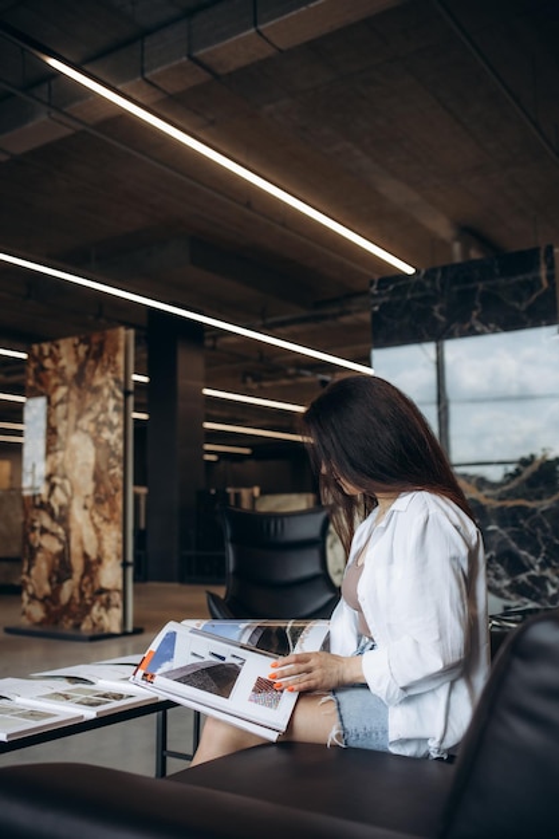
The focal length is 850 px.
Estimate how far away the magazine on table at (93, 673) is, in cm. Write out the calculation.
Opposite edges: (33, 676), (141, 658)
True size ~ 29.0 cm
Size in the image = sqrt((141 - 33)**2 + (676 - 658)**2) = 109 px
Distance from the camera = focal length * true size / size in the image = 850 * 29.0 / 109 = 226.1 cm
